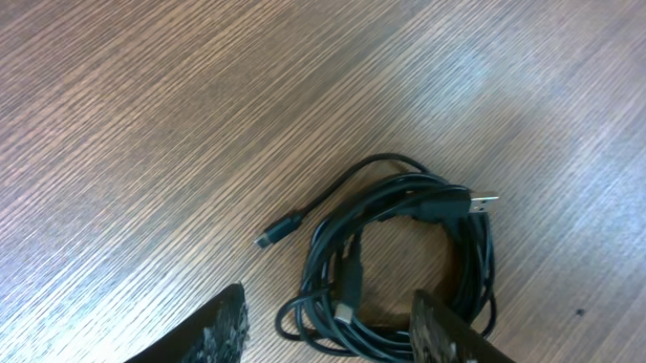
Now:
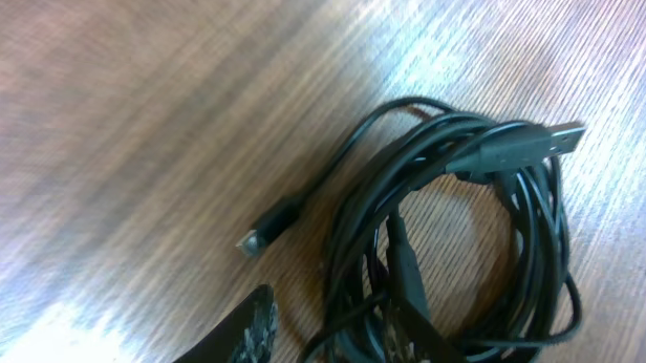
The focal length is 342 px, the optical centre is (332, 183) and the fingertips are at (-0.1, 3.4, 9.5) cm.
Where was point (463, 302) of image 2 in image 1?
[408, 306]
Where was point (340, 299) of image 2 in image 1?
[306, 288]
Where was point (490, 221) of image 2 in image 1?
[440, 251]
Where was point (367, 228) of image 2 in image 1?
[332, 245]
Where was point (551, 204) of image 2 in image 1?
[483, 245]
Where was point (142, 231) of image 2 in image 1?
[198, 223]
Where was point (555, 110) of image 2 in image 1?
[515, 171]
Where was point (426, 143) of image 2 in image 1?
[386, 192]
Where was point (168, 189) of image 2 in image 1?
[217, 199]
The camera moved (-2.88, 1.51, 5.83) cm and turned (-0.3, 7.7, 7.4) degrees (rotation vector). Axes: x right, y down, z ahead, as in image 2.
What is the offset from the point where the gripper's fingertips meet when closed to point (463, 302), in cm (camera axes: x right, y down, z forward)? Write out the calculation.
Same point in image 1: (408, 306)
Lens distortion: small
With the camera's turn undone = (408, 306) rotated by (0.3, -7.7, -7.4) degrees = (376, 294)
Parallax in x = 376 − 463 = -87 px
Pixels from centre = 376 − 332 = 44 px
Depth = (focal length × move right − pixels from centre × move ahead) / parallax = (342 × (-2.88) − 44 × 5.83) / (-87) = (-984.96 − 256.52) / (-87) = -1241.48 / (-87) = 14.3 cm
Right of the camera = (x − centre x) × depth / focal length = (463 − 332) × 14.3 / 342 = 5.5 cm
Down from the camera = (y − centre y) × depth / focal length = (302 − 183) × 14.3 / 342 = 5.0 cm
From the fingertips = (right, down, depth) − fingertips = (5.5, 5.0, 14.3) − (-0.1, 3.4, 9.5) = (5.6, 1.6, 4.8) cm
Between the fingers? no
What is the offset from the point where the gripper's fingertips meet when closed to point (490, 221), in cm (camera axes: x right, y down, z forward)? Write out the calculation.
Same point in image 1: (440, 251)
Lens distortion: small
With the camera's turn undone = (440, 251) rotated by (0.3, -7.7, -7.4) degrees = (399, 236)
Parallax in x = 399 − 490 = -91 px
Pixels from centre = 399 − 332 = 67 px
Depth = (focal length × move right − pixels from centre × move ahead) / parallax = (342 × (-2.88) − 67 × 5.83) / (-91) = (-984.96 − 390.61) / (-91) = -1375.57 / (-91) = 15.1 cm
Right of the camera = (x − centre x) × depth / focal length = (490 − 332) × 15.1 / 342 = 7.0 cm
Down from the camera = (y − centre y) × depth / focal length = (221 − 183) × 15.1 / 342 = 1.7 cm
From the fingertips = (right, down, depth) − fingertips = (7.0, 1.7, 15.1) − (-0.1, 3.4, 9.5) = (7.1, -1.7, 5.6) cm
Between the fingers? no
